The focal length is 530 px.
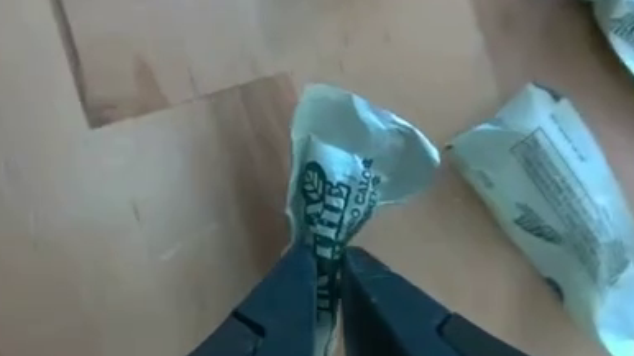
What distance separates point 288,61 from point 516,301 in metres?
0.073

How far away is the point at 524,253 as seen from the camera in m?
0.120

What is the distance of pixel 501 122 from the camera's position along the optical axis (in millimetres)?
116

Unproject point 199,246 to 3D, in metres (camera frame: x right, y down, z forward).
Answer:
(-0.025, 0.014, 0.111)

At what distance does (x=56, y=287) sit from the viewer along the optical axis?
107mm

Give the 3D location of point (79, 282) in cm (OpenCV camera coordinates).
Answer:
(-4.9, 2.2, 10.8)

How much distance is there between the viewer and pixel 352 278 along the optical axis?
0.308ft

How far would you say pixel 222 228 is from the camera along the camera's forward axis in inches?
4.41

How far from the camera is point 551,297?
0.399 feet

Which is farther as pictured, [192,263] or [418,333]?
[192,263]

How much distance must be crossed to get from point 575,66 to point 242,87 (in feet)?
0.246

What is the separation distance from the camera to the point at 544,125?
0.115m

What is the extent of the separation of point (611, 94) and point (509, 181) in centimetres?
3.4

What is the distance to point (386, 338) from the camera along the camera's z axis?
76 millimetres

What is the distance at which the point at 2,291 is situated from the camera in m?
0.105

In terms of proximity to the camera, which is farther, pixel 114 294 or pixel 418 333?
pixel 114 294

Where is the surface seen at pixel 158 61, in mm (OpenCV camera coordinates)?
(-33, -24, 111)

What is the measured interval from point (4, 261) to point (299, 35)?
0.078 meters

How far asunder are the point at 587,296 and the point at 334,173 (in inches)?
2.43

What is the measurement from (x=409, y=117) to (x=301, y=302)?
55mm
